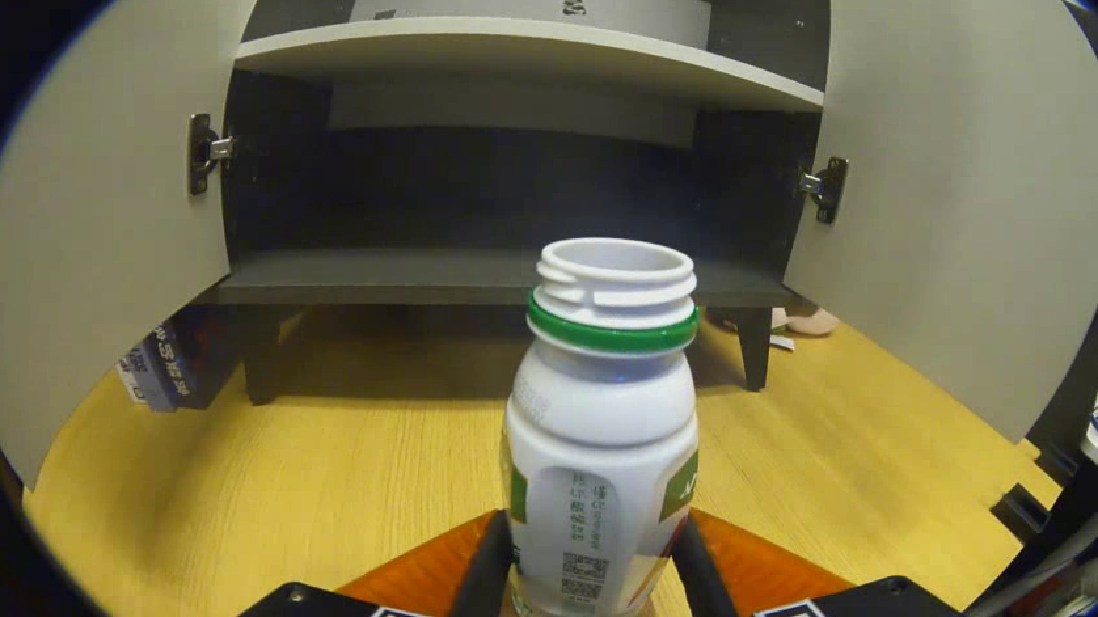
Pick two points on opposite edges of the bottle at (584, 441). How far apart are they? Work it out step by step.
Real size ≈ 4.7 cm
Endpoints: (503, 441), (697, 443)
Apparent size = √((697 - 503)² + (443 - 441)²) = 194 px
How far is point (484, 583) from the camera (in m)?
0.097
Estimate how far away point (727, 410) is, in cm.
36.8
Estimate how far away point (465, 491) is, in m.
0.248
